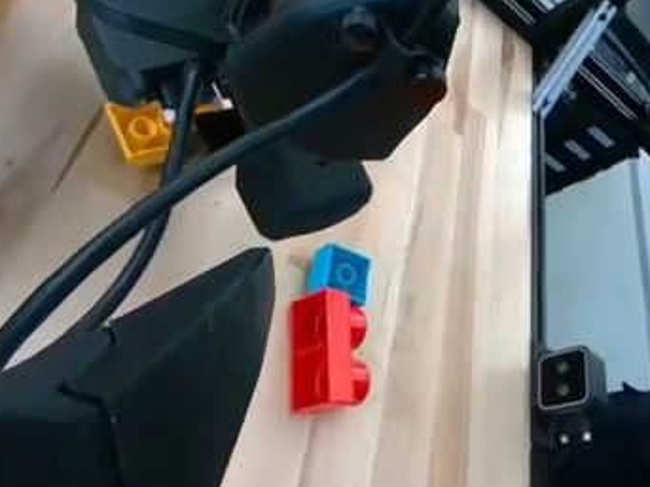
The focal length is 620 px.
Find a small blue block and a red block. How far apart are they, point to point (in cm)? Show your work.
Small blue block: pixel (342, 264), depth ≈ 38.7 cm
Red block: pixel (328, 324), depth ≈ 34.2 cm
Gap in the image plane ≈ 2.6 cm
Depth gap = 38.7 − 34.2 = 4.5 cm
Total distance = √(gap in the image plane² + depth gap²) = √(2.6² + 4.5²) = 5.2 cm
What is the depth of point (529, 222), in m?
0.582
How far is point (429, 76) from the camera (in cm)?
18.1
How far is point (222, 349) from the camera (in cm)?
8.6
